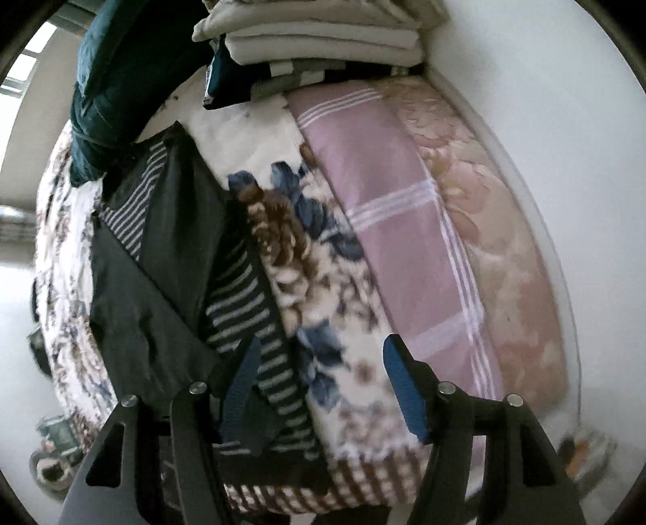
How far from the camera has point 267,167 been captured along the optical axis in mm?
309

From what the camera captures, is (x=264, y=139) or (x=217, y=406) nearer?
(x=217, y=406)

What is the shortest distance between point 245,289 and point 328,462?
0.255 m

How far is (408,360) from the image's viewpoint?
0.092 m

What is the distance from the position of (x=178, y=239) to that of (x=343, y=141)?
0.272 metres

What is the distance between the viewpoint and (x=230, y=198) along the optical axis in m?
0.312

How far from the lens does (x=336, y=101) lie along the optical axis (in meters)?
0.284

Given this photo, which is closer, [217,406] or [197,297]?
[217,406]

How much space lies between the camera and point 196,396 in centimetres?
6.9

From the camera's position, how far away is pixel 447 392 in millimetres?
72

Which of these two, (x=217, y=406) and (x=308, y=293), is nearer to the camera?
(x=217, y=406)

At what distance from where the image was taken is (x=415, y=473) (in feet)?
0.744

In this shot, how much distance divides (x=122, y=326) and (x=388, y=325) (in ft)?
1.554

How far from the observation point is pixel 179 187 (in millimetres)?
331

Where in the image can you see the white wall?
(544, 101)

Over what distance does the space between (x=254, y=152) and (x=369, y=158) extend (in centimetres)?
16.4

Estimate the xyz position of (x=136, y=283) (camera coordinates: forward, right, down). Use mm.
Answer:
(354, -338, 20)

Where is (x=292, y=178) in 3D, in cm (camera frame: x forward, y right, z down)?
(29.9, -4.0, -12.0)

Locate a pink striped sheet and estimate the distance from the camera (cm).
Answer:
(403, 226), 26.1 cm

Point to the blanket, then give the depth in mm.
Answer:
(334, 291), 275 mm
